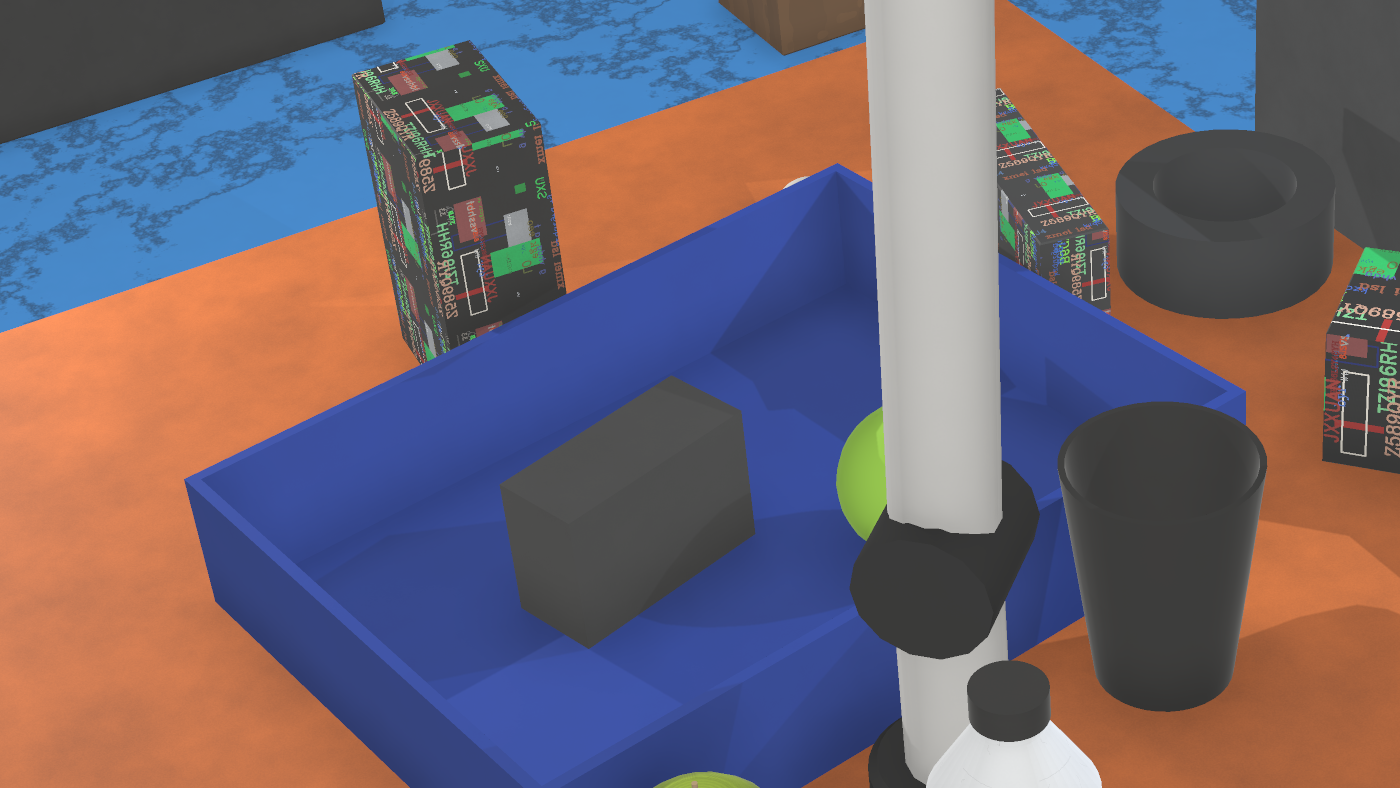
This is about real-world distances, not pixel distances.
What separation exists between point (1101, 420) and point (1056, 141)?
0.452 m

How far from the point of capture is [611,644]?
4.353ft

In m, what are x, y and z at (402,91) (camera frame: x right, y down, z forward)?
(-0.151, -0.154, 1.447)

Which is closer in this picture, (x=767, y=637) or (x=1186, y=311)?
(x=767, y=637)

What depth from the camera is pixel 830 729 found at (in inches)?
48.60

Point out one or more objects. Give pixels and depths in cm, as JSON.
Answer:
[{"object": "cup", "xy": [1163, 570], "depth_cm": 119.6}, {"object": "box", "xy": [458, 196], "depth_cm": 141.0}]

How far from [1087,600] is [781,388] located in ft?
0.947

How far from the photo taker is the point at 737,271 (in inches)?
59.21

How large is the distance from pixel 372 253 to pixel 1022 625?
1.711ft

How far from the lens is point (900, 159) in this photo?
100.5 centimetres

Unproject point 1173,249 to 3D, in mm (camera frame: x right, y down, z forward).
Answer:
(248, -76, 1487)

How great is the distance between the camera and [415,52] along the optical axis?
363.3 cm

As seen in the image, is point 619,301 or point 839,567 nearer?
point 839,567

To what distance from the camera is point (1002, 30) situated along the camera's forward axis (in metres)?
1.784

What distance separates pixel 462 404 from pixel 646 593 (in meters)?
0.154

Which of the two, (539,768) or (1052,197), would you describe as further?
(1052,197)

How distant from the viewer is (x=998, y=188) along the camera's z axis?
1459 millimetres

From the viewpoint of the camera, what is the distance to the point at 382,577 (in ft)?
4.548
